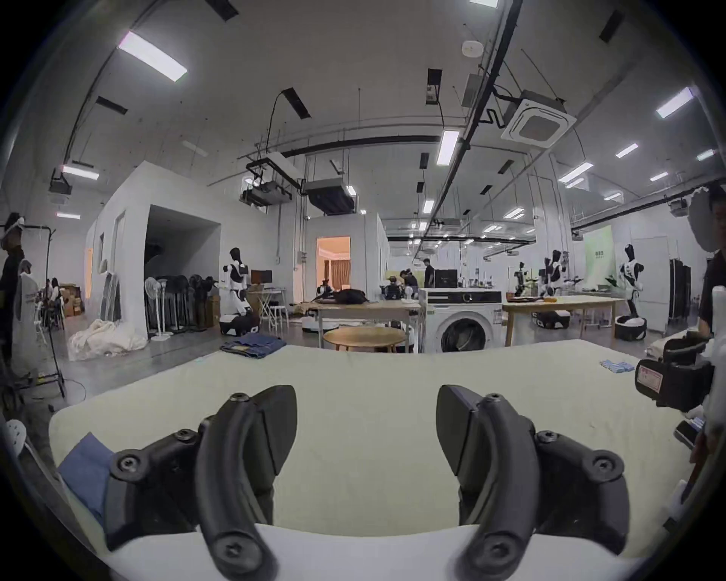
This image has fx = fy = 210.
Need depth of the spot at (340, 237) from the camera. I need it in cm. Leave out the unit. 662
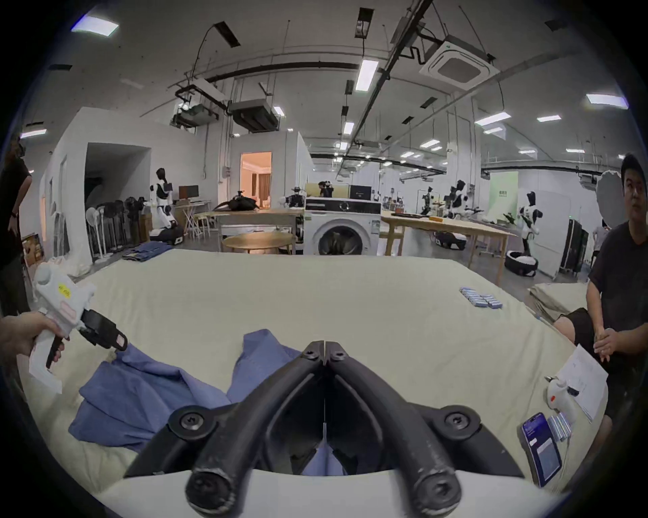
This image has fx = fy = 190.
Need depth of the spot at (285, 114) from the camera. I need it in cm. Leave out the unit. 684
